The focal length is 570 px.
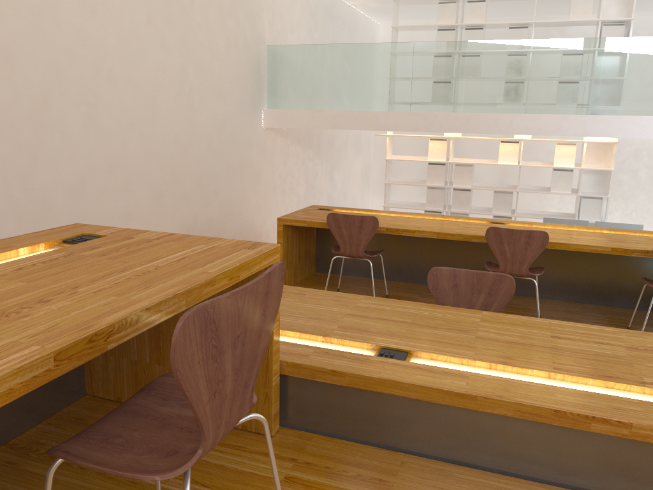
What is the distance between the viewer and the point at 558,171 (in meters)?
7.20

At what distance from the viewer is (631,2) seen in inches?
263

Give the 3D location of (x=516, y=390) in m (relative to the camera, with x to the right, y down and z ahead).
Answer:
(0.54, 0.41, 1.62)

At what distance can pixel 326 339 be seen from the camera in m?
1.98

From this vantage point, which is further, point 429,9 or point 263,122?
point 429,9

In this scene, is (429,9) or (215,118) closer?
(215,118)

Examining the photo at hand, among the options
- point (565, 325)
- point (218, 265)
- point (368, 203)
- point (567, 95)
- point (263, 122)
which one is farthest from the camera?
point (368, 203)

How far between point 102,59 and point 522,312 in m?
3.72

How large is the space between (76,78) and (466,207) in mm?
5162

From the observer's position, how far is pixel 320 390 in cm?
177

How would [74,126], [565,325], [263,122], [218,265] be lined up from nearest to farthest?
[218,265]
[565,325]
[74,126]
[263,122]

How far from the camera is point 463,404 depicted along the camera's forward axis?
1603mm

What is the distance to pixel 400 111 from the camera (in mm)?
6565

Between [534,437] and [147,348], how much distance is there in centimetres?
122

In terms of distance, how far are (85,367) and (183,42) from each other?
4.15 m

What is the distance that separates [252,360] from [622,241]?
341 cm

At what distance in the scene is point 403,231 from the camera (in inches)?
158

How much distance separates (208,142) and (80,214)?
1.94m

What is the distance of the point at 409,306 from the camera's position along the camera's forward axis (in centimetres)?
232

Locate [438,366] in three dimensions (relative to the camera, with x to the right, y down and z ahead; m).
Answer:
(0.35, 0.38, 1.76)

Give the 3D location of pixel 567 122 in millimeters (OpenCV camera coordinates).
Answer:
(2515, -1272, 5892)

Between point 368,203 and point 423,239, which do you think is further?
point 368,203

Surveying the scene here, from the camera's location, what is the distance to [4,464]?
63.0 inches
